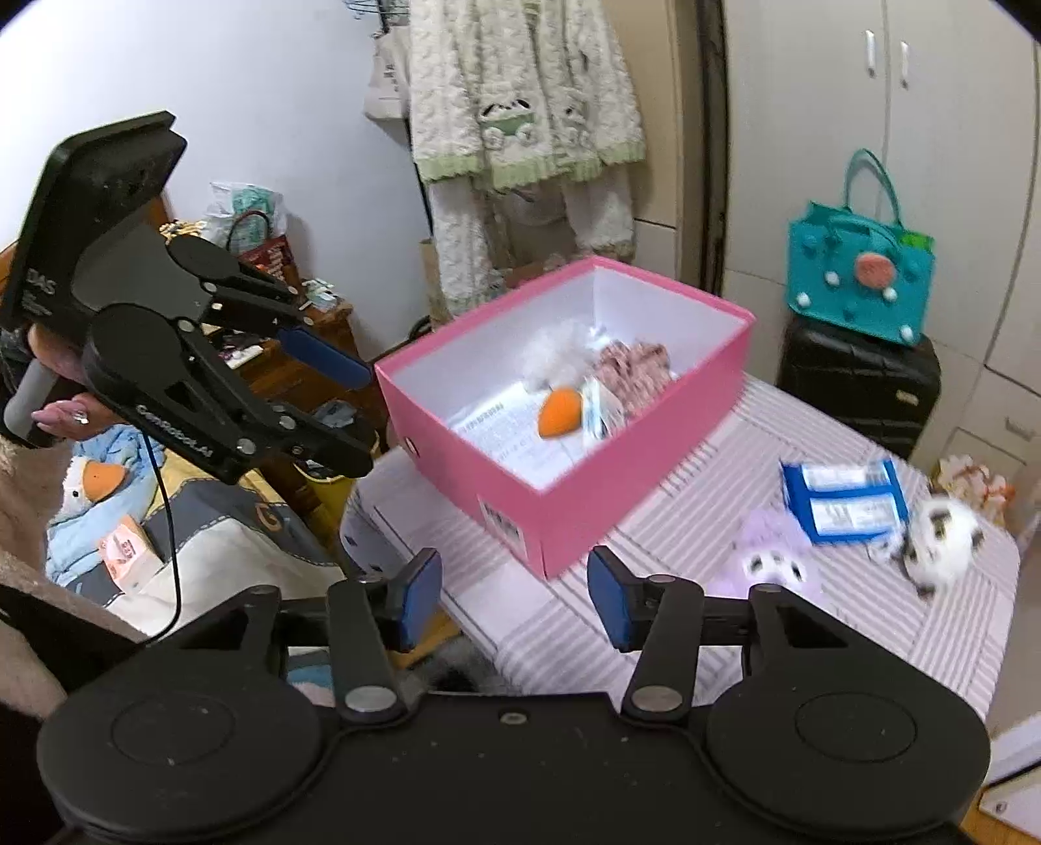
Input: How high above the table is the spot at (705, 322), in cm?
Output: 8.0 cm
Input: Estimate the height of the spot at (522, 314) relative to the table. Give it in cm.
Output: 8.2 cm
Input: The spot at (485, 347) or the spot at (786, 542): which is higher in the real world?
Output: the spot at (485, 347)
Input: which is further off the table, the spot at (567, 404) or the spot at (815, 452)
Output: the spot at (567, 404)
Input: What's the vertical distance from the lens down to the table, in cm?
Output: 31.4 cm
